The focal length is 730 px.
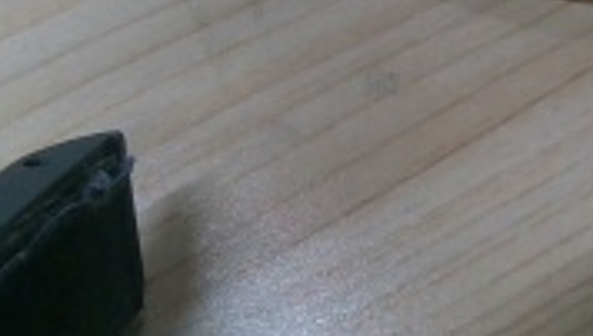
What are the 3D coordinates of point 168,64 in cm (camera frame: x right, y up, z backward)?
(-2.0, 1.7, -12.2)

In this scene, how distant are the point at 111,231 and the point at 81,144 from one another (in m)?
0.011

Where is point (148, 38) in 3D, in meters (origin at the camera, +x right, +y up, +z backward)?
(-0.024, 0.022, -0.125)

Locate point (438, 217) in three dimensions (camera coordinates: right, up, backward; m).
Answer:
(0.021, -0.007, -0.106)

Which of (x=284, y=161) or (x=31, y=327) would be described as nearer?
(x=31, y=327)

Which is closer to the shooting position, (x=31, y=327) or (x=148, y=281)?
(x=31, y=327)

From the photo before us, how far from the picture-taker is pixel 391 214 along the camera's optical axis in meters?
0.107

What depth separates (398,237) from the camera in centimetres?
10.6

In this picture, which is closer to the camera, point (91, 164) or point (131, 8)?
point (91, 164)

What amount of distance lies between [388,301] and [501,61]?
4.2 cm

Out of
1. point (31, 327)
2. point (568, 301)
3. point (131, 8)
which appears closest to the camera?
point (31, 327)

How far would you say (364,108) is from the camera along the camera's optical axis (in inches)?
4.49

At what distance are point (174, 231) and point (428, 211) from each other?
0.037 meters

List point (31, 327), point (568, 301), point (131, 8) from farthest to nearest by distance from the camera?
point (131, 8)
point (568, 301)
point (31, 327)

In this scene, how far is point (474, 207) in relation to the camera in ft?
0.345

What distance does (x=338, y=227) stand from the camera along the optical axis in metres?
0.108

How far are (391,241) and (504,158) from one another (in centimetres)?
2.1

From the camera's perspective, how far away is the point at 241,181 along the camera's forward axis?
0.113 meters

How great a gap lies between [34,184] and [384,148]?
0.169 feet

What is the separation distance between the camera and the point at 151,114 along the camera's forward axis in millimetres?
119

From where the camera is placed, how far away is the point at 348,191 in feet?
0.359

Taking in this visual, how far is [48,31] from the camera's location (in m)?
0.128

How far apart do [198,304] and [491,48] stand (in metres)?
0.060
